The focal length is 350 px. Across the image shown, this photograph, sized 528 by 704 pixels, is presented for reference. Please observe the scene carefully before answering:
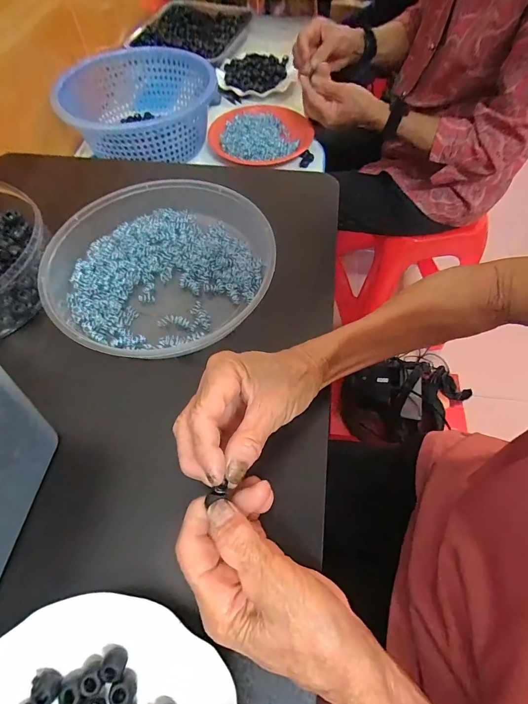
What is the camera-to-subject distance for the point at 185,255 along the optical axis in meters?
0.394

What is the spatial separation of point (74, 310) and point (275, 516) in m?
0.276

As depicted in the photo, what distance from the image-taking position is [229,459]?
222 millimetres

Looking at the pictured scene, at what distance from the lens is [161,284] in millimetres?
381

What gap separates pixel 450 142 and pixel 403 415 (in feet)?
1.849

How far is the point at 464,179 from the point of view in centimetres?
64.6

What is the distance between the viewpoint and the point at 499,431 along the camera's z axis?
87.6 centimetres

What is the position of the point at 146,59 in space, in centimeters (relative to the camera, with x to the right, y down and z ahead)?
(-23.6, -58.6, 70.6)

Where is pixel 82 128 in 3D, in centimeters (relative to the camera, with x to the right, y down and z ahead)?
(-29.4, -36.2, 57.1)

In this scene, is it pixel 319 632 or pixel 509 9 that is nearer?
pixel 319 632

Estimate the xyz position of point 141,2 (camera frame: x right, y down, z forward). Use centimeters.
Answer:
(-39.5, -113.0, 114.0)

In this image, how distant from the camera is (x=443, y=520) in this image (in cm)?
36.9

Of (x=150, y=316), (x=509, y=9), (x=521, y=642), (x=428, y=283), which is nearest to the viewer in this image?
(x=521, y=642)

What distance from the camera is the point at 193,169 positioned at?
1.635ft

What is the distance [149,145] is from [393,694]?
0.718 m

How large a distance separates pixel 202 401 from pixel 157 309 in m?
0.172

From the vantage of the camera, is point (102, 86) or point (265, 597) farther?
point (102, 86)

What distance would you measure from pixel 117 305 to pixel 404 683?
0.371m

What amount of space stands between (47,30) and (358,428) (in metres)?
1.072

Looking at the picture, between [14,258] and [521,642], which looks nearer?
[521,642]

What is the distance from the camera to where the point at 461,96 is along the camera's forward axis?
1.915 feet

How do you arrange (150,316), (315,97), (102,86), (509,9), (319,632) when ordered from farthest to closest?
(102,86) > (315,97) > (509,9) > (150,316) > (319,632)

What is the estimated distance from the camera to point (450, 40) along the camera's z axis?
1.760 feet
